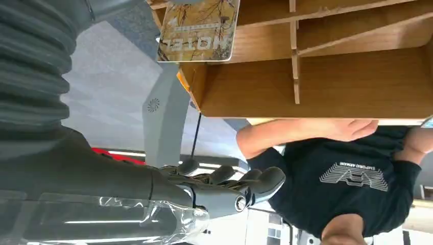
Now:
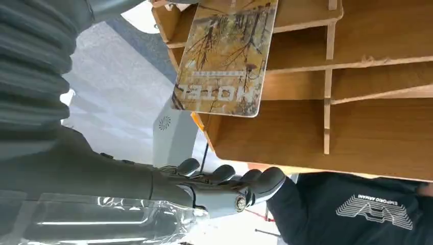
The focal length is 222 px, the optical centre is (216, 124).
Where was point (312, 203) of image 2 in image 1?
[297, 172]
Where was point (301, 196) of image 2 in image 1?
[287, 166]
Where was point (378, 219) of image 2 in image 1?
[358, 183]
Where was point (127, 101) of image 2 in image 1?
[114, 87]
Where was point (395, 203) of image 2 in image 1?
[373, 168]
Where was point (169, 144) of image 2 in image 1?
[159, 125]
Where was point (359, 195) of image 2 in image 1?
[341, 163]
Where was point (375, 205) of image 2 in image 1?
[355, 171]
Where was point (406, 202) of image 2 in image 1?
[383, 166]
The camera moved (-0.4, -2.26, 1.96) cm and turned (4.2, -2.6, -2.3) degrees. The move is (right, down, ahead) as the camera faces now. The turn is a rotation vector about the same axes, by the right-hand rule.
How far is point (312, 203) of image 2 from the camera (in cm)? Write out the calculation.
In image 1: (297, 172)
Lens distortion: small
With the camera's turn undone = (297, 172) rotated by (-4.2, 2.6, 2.3) degrees = (308, 194)
Parallax in y = 194 − 203 = -9 px, too small to triangulate
Depth by eye ≈ 67.7 cm
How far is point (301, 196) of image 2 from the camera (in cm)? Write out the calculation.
In image 1: (287, 166)
Lens distortion: small
With the camera's turn undone = (287, 166) rotated by (-4.2, 2.6, 2.3) degrees = (297, 187)
Parallax in y = 187 − 196 = -9 px, too small to triangulate
Depth by eye ≈ 67.1 cm
